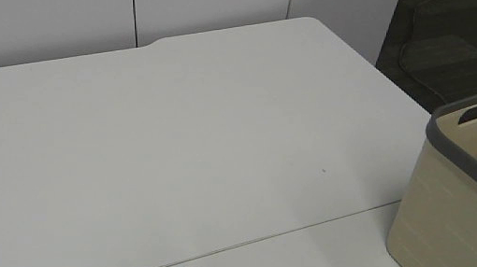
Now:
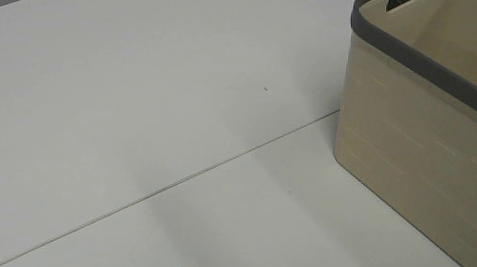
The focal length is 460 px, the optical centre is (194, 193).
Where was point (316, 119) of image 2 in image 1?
[371, 208]
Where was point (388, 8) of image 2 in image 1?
[460, 122]
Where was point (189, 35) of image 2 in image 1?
[254, 108]
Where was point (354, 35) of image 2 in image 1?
[428, 143]
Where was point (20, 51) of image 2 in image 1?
[96, 99]
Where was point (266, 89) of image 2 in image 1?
[323, 170]
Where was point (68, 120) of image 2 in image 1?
[134, 171]
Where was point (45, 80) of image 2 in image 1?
[116, 130]
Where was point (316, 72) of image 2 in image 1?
[373, 162]
